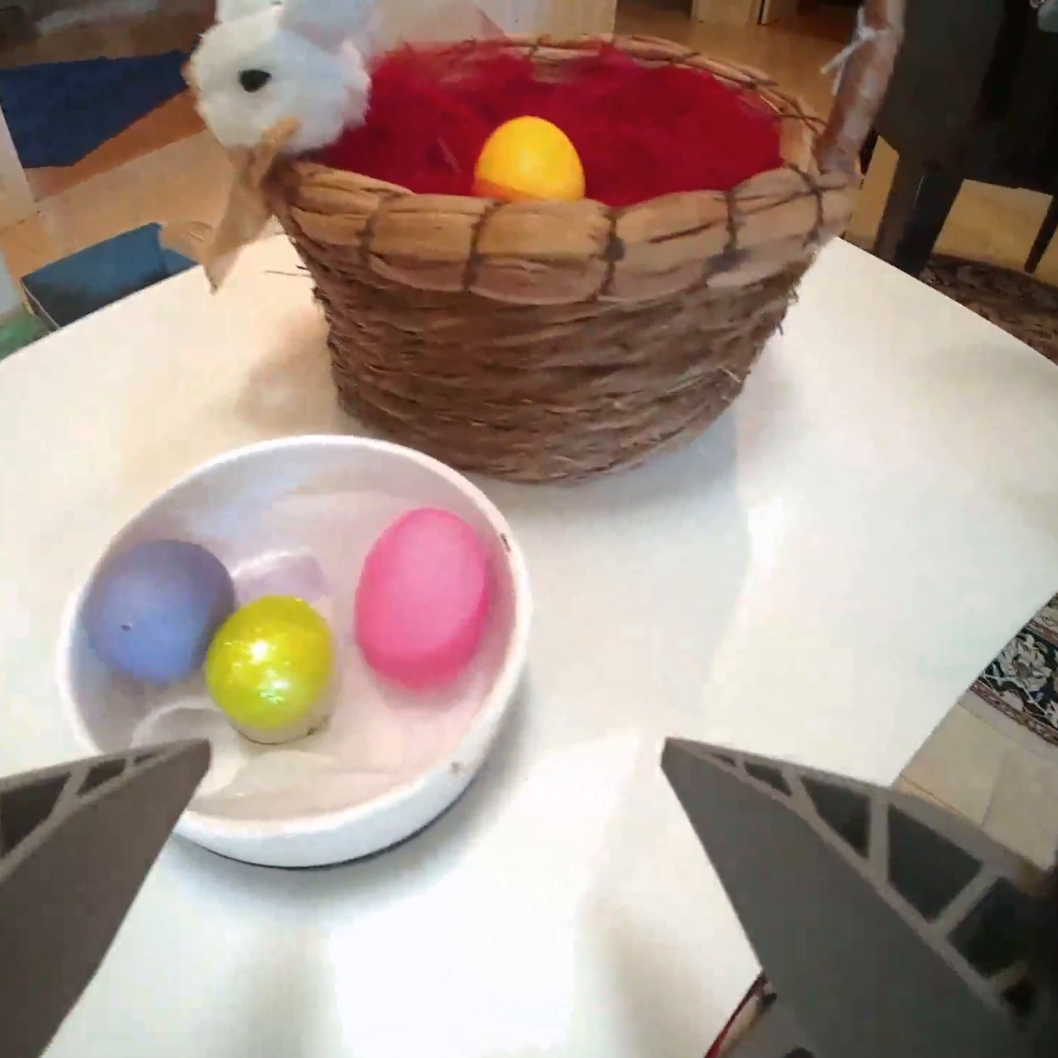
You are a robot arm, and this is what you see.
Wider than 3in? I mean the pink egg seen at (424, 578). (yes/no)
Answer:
No.
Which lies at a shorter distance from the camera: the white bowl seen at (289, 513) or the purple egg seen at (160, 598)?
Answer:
The purple egg.
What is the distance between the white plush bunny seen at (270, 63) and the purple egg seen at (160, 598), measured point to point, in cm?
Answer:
Around 17.4cm.
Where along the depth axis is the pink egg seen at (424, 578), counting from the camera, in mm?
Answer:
Around 204mm.
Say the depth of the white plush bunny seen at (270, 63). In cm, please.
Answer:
Around 21.3cm.
